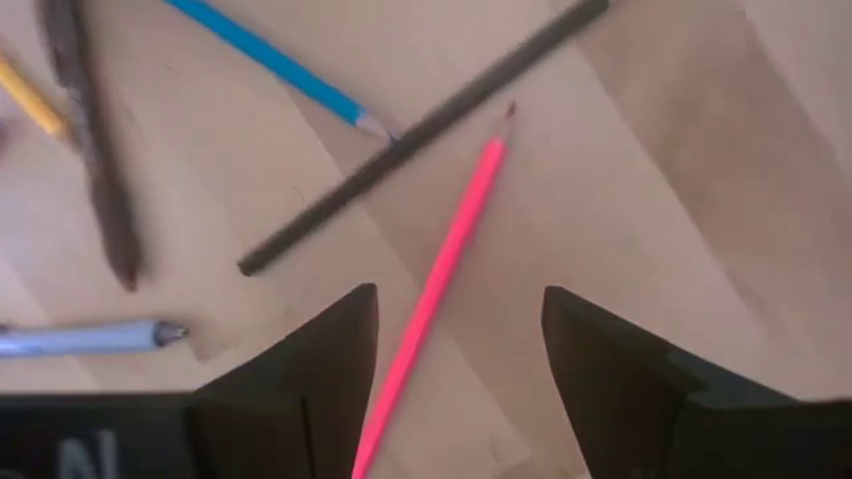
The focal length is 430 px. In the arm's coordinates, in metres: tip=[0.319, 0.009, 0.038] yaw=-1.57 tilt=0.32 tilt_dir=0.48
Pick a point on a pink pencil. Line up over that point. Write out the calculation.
Pink pencil: at (446, 266)
Where the gripper would land: (476, 280)
Gap right in the image ≈ -0.010 m
Gap up in the image ≈ 0.005 m
Image right, in the arm's axes = (cos(yaw), sin(yaw)) = (cos(-1.57), sin(-1.57)) = (0.001, -1.000)
Image up, in the arm's axes = (-sin(yaw), cos(yaw)) = (1.000, 0.001)
Move = gap right · image right + gap up · image up = -0.010 · (0.001, -1.000) + 0.005 · (1.000, 0.001) = (0.005, 0.010) m
Goal = tip + move = (0.319, 0.009) + (0.005, 0.010) = (0.324, 0.019) m
Distance to move = √(0.005² + 0.010²) = 0.011 m
Lined up before moving (within 0.02 m)? 0.011 < 0.02, so yes
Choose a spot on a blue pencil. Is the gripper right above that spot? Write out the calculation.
Blue pencil: at (273, 60)
Where the gripper would land: (476, 280)
Gap right in the image ≈ -0.073 m
Gap up in the image ≈ 0.078 m
Image right, in the arm's axes = (cos(yaw), sin(yaw)) = (cos(-1.57), sin(-1.57)) = (0.001, -1.000)
Image up, in the arm's axes = (-sin(yaw), cos(yaw)) = (1.000, 0.001)
Move = gap right · image right + gap up · image up = -0.073 · (0.001, -1.000) + 0.078 · (1.000, 0.001) = (0.078, 0.073) m
Goal = tip + move = (0.319, 0.009) + (0.078, 0.073) = (0.397, 0.082) m
Distance to move = √(0.078² + 0.073²) = 0.107 m
Lined up (within 0.02 m)? 0.107 ≥ 0.02, so no
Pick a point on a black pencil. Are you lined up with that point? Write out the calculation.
Black pencil: at (426, 133)
Where the gripper would land: (476, 280)
Gap right in the image ≈ -0.018 m
Gap up in the image ≈ 0.051 m
Image right, in the arm's axes = (cos(yaw), sin(yaw)) = (cos(-1.57), sin(-1.57)) = (0.001, -1.000)
Image up, in the arm's axes = (-sin(yaw), cos(yaw)) = (1.000, 0.001)
Move = gap right · image right + gap up · image up = -0.018 · (0.001, -1.000) + 0.051 · (1.000, 0.001) = (0.051, 0.018) m
Goal = tip + move = (0.319, 0.009) + (0.051, 0.018) = (0.370, 0.027) m
Distance to move = √(0.051² + 0.018²) = 0.054 m
Lined up (within 0.02 m)? 0.054 ≥ 0.02, so no
